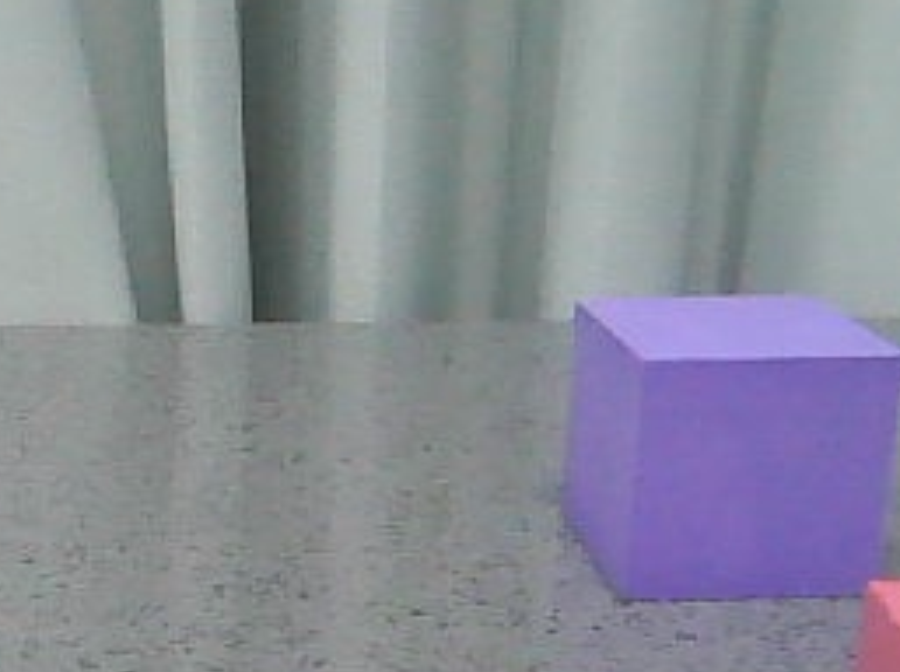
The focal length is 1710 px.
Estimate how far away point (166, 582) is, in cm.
42.0
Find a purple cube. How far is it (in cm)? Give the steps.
Pixel: (733, 414)
Edges: (569, 446), (894, 446)
Apparent size = 894 - 569 = 325 px
True size ≈ 8.0 cm
Depth = focal length × true size / apparent size = 1710 × 8.0 / 325 = 42.1 cm
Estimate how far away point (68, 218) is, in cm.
64.3
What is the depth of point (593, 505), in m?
0.431
